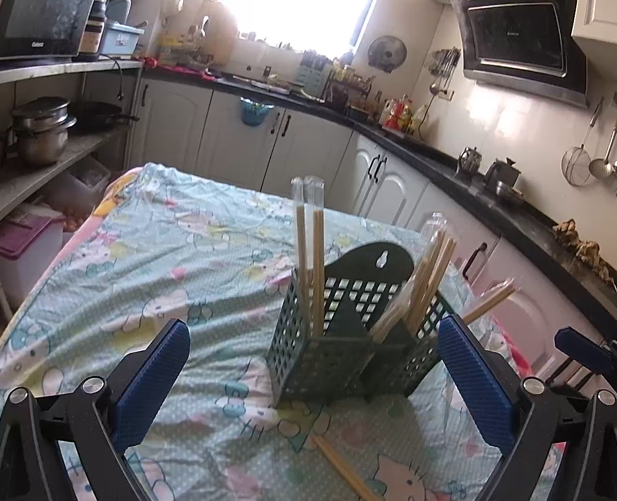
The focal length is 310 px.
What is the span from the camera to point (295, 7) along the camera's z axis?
5.559 feet

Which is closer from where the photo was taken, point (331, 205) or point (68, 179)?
point (68, 179)

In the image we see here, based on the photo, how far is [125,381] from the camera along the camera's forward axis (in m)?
0.066

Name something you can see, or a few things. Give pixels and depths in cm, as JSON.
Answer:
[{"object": "pale blue cartoon-print tablecloth", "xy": [151, 261], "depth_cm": 38.3}, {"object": "dark green perforated utensil holder", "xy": [335, 345], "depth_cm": 24.0}]

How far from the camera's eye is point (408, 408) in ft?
1.035

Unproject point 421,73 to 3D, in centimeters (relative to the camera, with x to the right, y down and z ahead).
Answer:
(87.9, -136.3, 196.9)

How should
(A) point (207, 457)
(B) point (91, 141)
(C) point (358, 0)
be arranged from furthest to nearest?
(C) point (358, 0) > (B) point (91, 141) > (A) point (207, 457)

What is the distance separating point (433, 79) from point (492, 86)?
2.047ft

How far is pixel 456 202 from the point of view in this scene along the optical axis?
0.851 m

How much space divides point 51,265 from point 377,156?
1336 mm

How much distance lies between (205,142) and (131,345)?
151.0 centimetres

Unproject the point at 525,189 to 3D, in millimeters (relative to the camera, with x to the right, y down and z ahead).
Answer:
(984, -269, 1115)

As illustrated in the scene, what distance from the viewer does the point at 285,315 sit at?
28.0cm

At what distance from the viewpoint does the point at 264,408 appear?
0.267 metres

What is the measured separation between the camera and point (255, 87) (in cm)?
156.7

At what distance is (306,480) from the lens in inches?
8.40

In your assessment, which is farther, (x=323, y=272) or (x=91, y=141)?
(x=91, y=141)

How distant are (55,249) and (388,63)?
2327 mm
